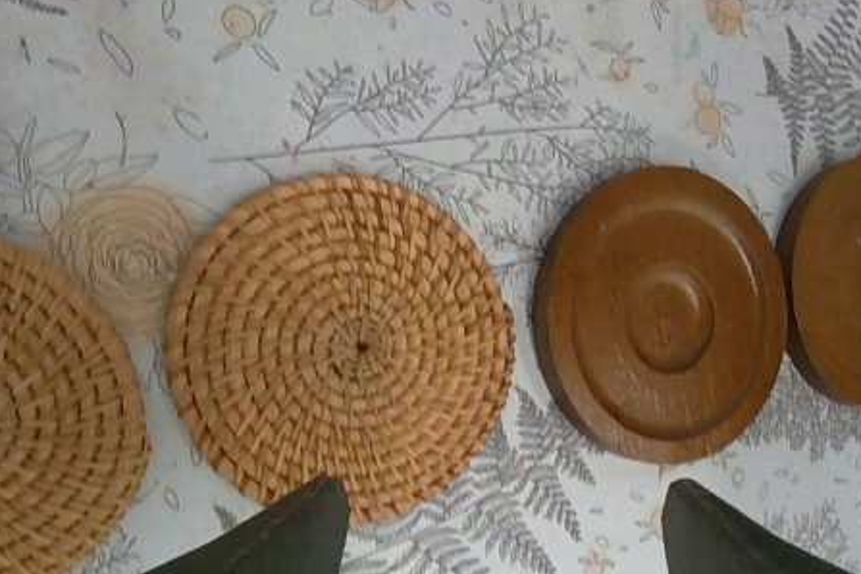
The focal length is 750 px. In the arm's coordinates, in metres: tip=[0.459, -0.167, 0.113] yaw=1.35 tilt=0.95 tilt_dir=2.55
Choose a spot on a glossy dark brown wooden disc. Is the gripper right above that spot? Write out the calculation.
Glossy dark brown wooden disc: at (659, 297)
Spot straight below the gripper: (367, 454)
Gap right in the picture ≈ 0.109 m
Gap up in the picture ≈ 0.055 m
Picture right, in the arm's axes = (cos(yaw), sin(yaw)) = (cos(1.35), sin(1.35)) = (0.219, 0.976)
Picture up, in the arm's axes = (-sin(yaw), cos(yaw)) = (-0.976, 0.219)
Move = gap right × picture right + gap up × picture up = 0.109 × (0.219, 0.976) + 0.055 × (-0.976, 0.219) = (-0.030, 0.118) m
Target = tip + move = (0.459, -0.167) + (-0.030, 0.118) = (0.429, -0.049) m
Distance to move = √((-0.030)² + 0.118²) = 0.122 m
Lined up (within 0.02 m)? 0.122 ≥ 0.02, so no
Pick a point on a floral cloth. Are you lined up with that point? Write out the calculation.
Floral cloth: at (112, 81)
Spot straight below the gripper: (367, 454)
Gap right in the picture ≈ -0.071 m
Gap up in the picture ≈ 0.104 m
Picture right, in the arm's axes = (cos(yaw), sin(yaw)) = (cos(1.35), sin(1.35)) = (0.219, 0.976)
Picture up, in the arm's axes = (-sin(yaw), cos(yaw)) = (-0.976, 0.219)
Move = gap right × picture right + gap up × picture up = -0.071 × (0.219, 0.976) + 0.104 × (-0.976, 0.219) = (-0.117, -0.047) m
Target = tip + move = (0.459, -0.167) + (-0.117, -0.047) = (0.342, -0.214) m
Distance to move = √((-0.117)² + (-0.047)²) = 0.126 m
Lined up (within 0.02 m)? 0.126 ≥ 0.02, so no
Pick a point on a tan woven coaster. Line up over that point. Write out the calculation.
Tan woven coaster: at (338, 330)
Spot straight below the gripper: (367, 454)
Gap right in the picture ≈ -0.010 m
Gap up in the picture ≈ 0.038 m
Picture right, in the arm's axes = (cos(yaw), sin(yaw)) = (cos(1.35), sin(1.35)) = (0.219, 0.976)
Picture up, in the arm's axes = (-sin(yaw), cos(yaw)) = (-0.976, 0.219)
Move = gap right × picture right + gap up × picture up = -0.010 × (0.219, 0.976) + 0.038 × (-0.976, 0.219) = (-0.039, -0.001) m
Target = tip + move = (0.459, -0.167) + (-0.039, -0.001) = (0.420, -0.168) m
Distance to move = √((-0.039)² + (-0.001)²) = 0.039 m
Already lined up (within 0.02 m)? 0.039 ≥ 0.02, so no
